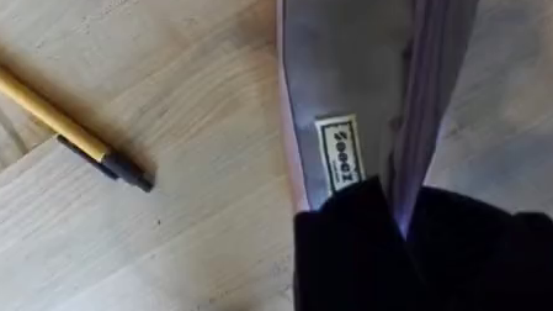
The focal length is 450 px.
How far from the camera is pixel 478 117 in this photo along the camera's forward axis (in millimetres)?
254

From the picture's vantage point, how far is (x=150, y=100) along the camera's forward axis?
27.2 centimetres

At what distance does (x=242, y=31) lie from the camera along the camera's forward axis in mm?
261

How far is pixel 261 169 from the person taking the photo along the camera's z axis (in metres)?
0.271

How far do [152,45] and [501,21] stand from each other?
0.650 ft

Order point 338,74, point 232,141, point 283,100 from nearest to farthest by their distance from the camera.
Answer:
point 338,74 → point 283,100 → point 232,141

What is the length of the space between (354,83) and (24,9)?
0.202 meters

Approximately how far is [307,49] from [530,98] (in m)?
0.131

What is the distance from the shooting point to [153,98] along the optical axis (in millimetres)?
272

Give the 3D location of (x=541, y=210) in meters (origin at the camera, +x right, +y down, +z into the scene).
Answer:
(0.154, 0.032, 0.257)

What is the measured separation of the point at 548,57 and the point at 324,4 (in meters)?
0.130

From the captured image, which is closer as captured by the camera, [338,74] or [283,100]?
[338,74]

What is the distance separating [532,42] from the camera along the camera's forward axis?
0.246m

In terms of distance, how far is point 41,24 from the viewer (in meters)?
0.273

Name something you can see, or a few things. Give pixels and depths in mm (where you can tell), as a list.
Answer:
- zipper band (435, 57)
- small white label (340, 152): 222 mm
- yellow-tan pen (46, 115): 270 mm

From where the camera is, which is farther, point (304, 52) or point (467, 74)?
point (467, 74)

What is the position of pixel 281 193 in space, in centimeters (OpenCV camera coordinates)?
(0.3, 2.3, 27.1)

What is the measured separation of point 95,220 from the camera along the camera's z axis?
0.285 metres
